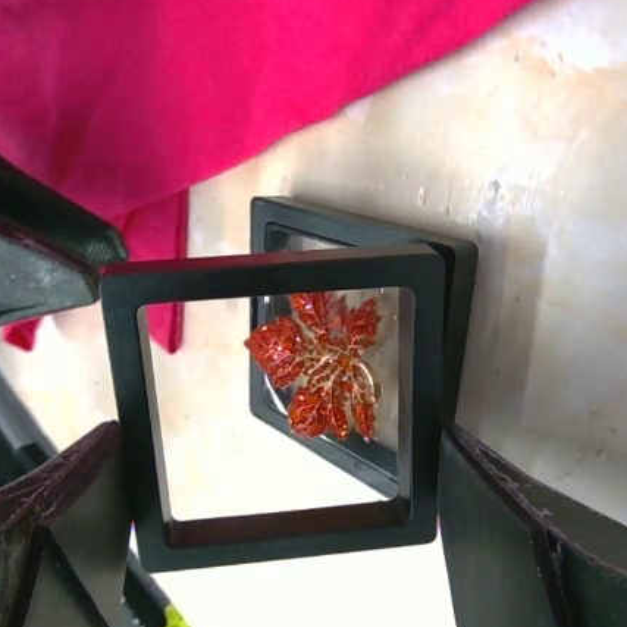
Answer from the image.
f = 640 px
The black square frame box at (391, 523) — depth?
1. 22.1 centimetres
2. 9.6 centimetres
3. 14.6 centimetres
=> 3
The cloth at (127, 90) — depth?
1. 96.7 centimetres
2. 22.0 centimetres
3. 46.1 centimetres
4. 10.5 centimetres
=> 2
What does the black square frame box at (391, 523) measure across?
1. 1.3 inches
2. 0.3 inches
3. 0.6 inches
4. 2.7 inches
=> 4
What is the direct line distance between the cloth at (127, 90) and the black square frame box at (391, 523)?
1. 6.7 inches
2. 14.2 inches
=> 1
